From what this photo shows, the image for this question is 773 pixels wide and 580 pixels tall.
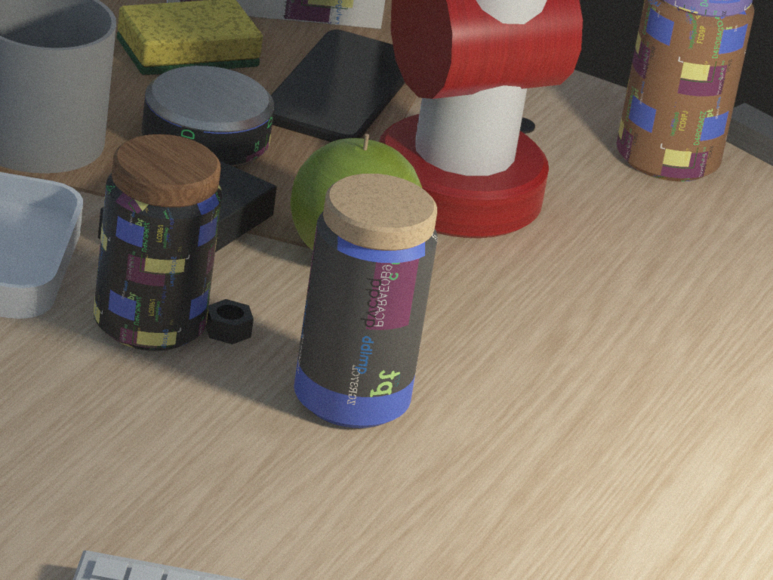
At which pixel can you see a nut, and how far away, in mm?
[229,322], 1814 mm

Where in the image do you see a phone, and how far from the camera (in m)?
[338,87], 2.089 m

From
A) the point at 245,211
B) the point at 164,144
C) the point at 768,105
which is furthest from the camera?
the point at 768,105

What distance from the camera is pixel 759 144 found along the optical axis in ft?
6.897

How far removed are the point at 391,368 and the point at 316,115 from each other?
1.171 ft

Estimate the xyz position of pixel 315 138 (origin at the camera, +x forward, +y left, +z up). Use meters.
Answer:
(2.041, 0.048, 0.101)

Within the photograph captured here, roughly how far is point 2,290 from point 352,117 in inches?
13.65

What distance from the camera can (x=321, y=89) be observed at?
6.838 ft

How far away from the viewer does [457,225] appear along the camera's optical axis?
1952mm

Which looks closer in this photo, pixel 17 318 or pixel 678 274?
pixel 17 318

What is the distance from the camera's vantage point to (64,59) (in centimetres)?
191.4

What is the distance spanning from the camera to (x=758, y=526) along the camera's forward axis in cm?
173.1

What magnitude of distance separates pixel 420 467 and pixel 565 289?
0.761ft

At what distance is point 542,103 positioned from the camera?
2.134m

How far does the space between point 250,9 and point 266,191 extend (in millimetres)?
286

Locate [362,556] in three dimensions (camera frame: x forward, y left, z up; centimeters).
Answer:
(165.6, 1.3, -14.5)

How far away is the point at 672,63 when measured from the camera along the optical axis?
6.603 feet

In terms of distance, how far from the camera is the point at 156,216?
1.747 meters

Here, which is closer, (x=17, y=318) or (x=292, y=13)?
(x=17, y=318)
